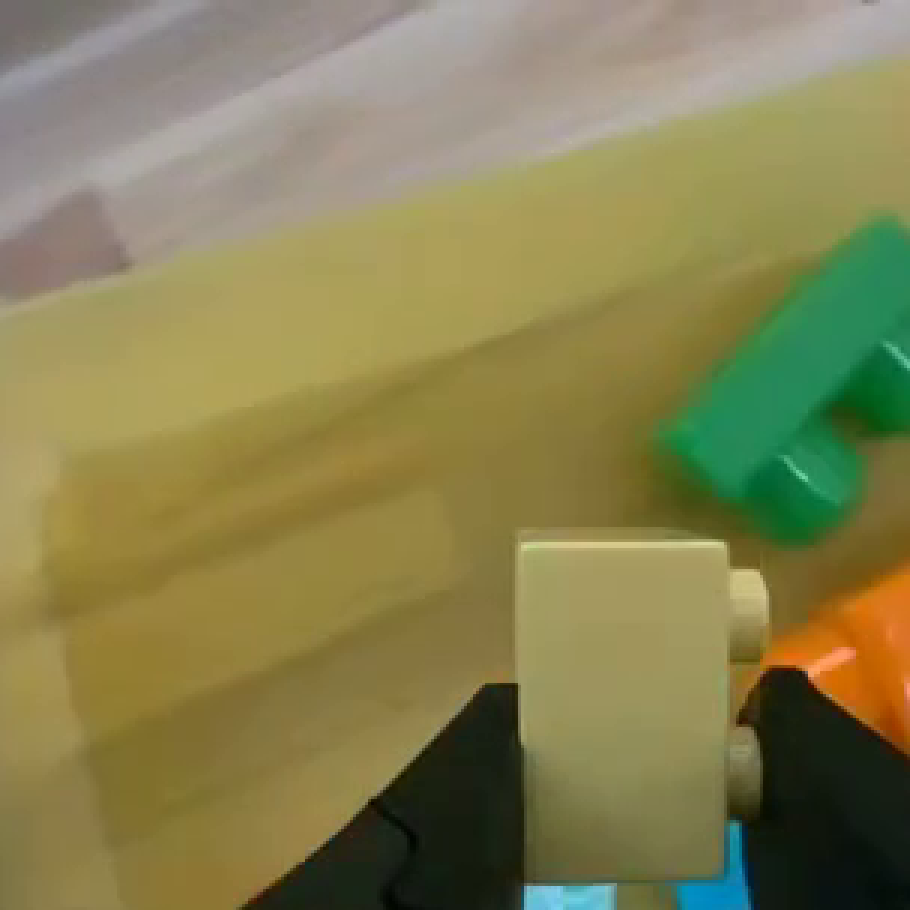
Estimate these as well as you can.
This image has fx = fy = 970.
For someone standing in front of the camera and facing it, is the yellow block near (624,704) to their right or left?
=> left
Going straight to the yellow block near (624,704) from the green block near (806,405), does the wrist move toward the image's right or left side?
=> left
